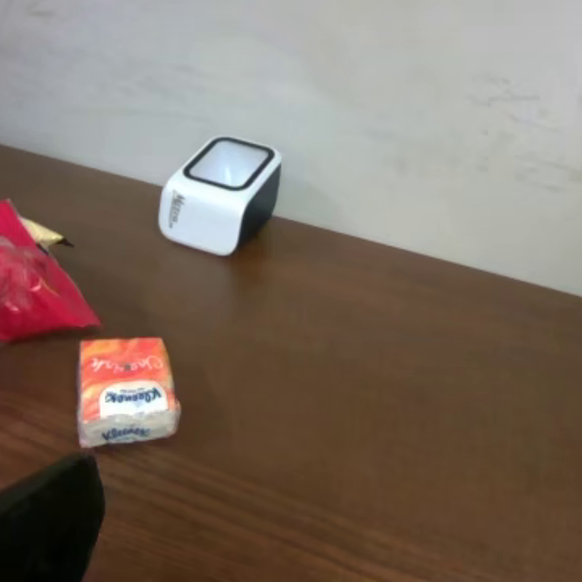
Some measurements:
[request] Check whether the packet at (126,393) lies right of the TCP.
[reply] No
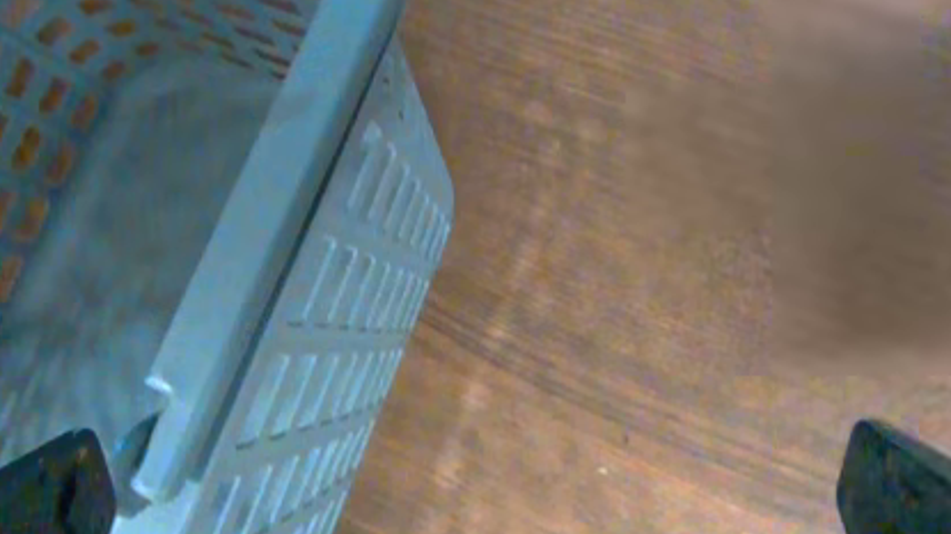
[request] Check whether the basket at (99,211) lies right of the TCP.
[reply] No
